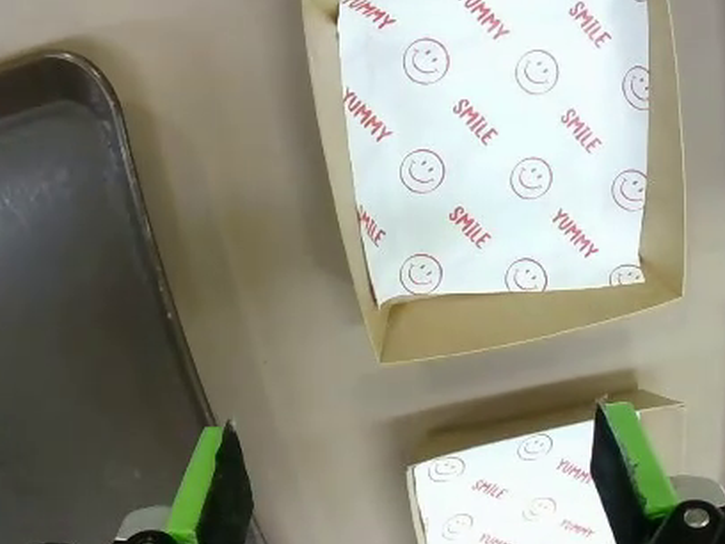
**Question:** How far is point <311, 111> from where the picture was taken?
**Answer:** Around 25.1 centimeters.

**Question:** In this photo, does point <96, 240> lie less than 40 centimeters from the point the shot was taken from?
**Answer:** Yes.

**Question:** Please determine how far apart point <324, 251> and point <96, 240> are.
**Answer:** approx 9.9 centimeters

